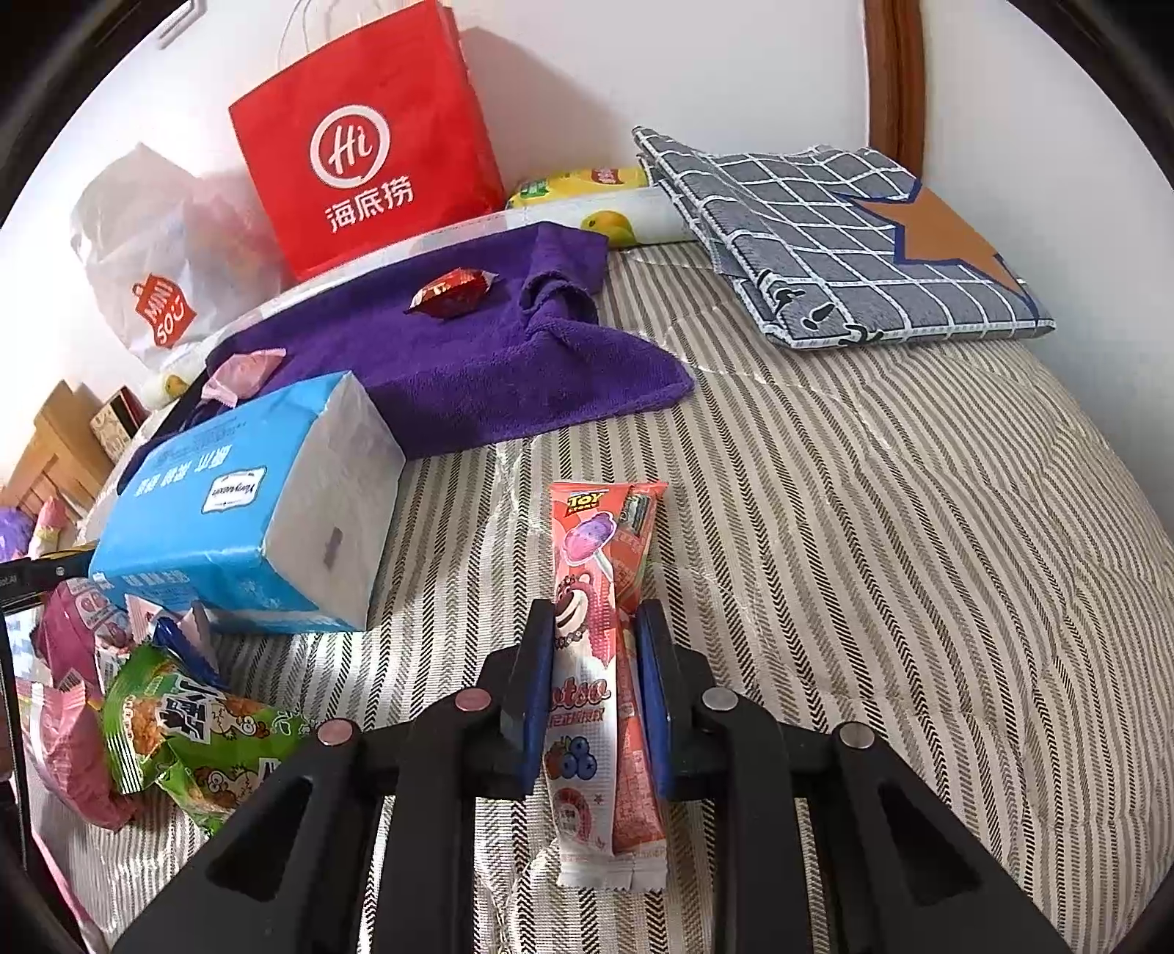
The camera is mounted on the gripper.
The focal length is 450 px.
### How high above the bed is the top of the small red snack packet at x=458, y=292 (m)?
0.032

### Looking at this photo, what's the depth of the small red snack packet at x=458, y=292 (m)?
0.255

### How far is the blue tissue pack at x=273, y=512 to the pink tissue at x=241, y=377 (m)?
0.270

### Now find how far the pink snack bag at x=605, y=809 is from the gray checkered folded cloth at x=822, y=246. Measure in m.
0.302

